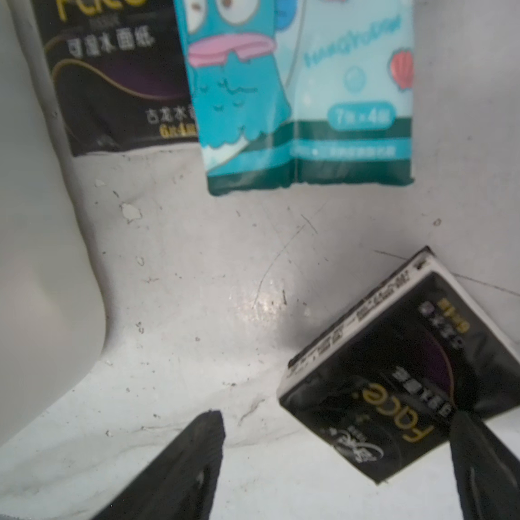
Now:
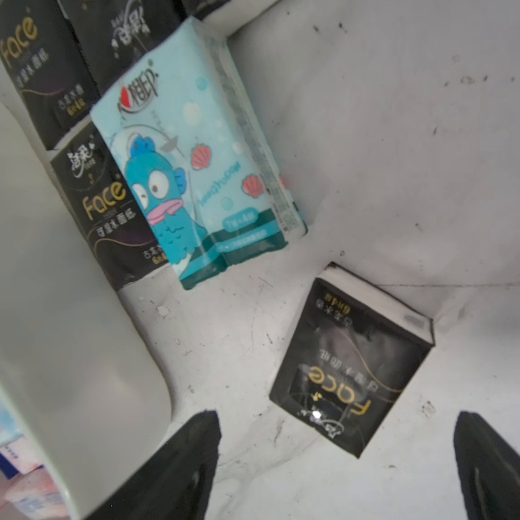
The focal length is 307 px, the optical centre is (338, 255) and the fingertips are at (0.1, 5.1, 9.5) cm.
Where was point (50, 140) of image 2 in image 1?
out of view
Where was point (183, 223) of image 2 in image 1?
[259, 82]
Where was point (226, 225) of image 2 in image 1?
[333, 115]
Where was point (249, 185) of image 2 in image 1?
[399, 64]
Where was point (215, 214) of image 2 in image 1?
[323, 90]
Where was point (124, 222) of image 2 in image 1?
[129, 47]
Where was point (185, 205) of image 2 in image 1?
[278, 52]
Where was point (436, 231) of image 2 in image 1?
out of view
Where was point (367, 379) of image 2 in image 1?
[443, 403]
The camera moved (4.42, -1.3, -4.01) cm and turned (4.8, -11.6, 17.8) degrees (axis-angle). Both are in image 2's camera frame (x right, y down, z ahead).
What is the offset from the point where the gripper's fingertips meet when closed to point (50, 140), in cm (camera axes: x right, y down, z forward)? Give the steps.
Match in image 1: out of view, so can't triangulate
Depth ≈ 13.8 cm
Right of the camera ≈ -13.0 cm
Down from the camera ≈ -4.8 cm
Offset = (right, down, depth) - fingertips = (-13.0, -4.8, 13.8) - (0.1, 5.1, 9.5) = (-13.1, -9.9, 4.3) cm
If I closed now, would that point be between the fingertips? no
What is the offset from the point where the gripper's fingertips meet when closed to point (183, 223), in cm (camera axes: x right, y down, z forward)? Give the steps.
Match in image 1: (259, 82)
Lens distortion: small
Without the rotation = (259, 82) rotated by (-4.8, 11.6, -17.8) degrees = (283, 141)
Disparity in x = 283 - 183 = 100 px
Pixels from centre = 283 - 338 = -55 px
Depth = (focal length * move right - pixels from centre * move ahead) / disparity = (307 * 4.42 - (-55) * (-4.01)) / 100 = (1356.94 - 220.55) / 100 = 1136.39 / 100 = 11.4 cm
Right of the camera = (x - centre x) * depth / focal length = (183 - 338) * 11.4 / 307 = -5.8 cm
Down from the camera = (y - centre y) * depth / focal length = (223 - 255) * 11.4 / 307 = -1.2 cm
Offset = (right, down, depth) - fingertips = (-5.8, -1.2, 11.4) - (0.1, 5.1, 9.5) = (-5.9, -6.3, 1.9) cm
If I closed now, would that point be between the fingertips? no
